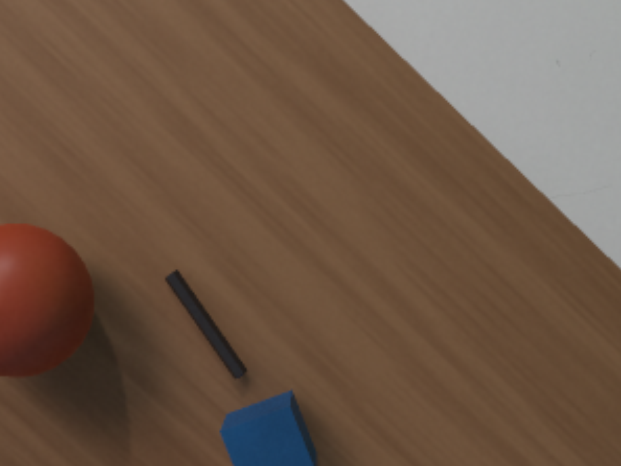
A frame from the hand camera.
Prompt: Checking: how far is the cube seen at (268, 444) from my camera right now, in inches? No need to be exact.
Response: The cube seen at (268, 444) sits about 17 in away.

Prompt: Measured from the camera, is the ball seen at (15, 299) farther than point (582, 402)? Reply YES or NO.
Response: NO

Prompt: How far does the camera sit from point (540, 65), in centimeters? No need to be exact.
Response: Approximately 45 cm.

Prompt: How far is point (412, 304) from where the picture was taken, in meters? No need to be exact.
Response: 0.46 m or so.

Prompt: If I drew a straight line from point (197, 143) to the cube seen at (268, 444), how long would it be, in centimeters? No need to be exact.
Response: They're about 14 cm apart.

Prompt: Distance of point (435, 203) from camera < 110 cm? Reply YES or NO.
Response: YES

